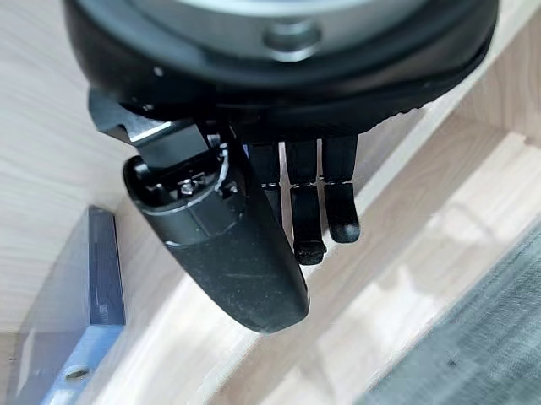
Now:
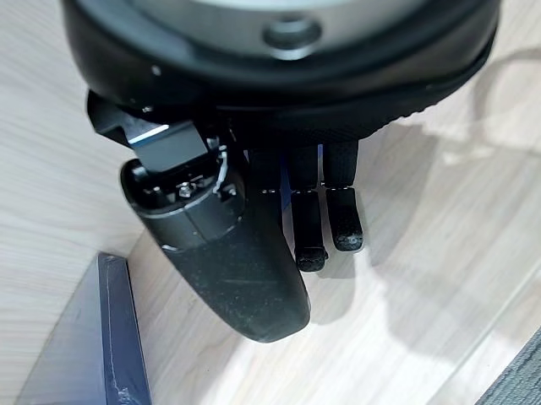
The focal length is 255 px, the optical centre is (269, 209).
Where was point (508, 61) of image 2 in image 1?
hidden
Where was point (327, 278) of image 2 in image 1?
hidden
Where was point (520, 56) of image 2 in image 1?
hidden
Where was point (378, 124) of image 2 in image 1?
on the gripper
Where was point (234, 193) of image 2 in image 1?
on the gripper
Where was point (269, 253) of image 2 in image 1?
on the gripper
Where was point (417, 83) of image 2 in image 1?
on the gripper
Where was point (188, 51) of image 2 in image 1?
on the gripper
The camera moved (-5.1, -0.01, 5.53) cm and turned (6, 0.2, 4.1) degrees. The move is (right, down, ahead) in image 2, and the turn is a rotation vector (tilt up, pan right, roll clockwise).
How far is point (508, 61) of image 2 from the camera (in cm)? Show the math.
In image 1: hidden, so can't triangulate
Depth by eye ≈ 10.1 cm
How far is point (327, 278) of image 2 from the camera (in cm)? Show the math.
In image 1: hidden, so can't triangulate
Depth by eye ≈ 13.1 cm
